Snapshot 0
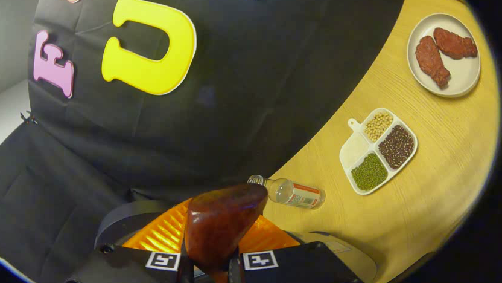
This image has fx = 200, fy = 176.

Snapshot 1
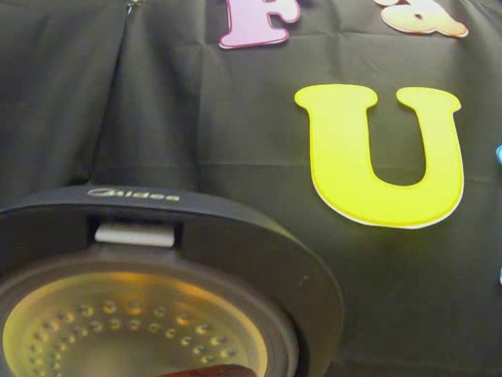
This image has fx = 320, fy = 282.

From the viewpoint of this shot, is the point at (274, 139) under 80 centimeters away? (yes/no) Yes
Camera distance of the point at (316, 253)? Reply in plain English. I'd say 53.9 centimeters.
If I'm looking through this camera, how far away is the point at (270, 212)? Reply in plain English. Roughly 58.5 centimeters.
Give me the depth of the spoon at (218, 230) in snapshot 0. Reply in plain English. Around 6.9 centimeters.
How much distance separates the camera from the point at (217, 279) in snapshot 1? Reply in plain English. Looks like 10.2 centimeters.
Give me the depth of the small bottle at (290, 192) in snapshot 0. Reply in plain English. The camera is 39.1 centimeters from the small bottle at (290, 192) in snapshot 0.
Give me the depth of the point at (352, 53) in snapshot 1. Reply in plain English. 62.0 centimeters from the camera.
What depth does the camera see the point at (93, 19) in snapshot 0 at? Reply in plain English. About 33.7 centimeters from the camera.
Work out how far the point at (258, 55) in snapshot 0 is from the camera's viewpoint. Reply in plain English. Looks like 45.9 centimeters.
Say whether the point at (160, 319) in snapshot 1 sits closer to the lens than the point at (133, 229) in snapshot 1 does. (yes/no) No
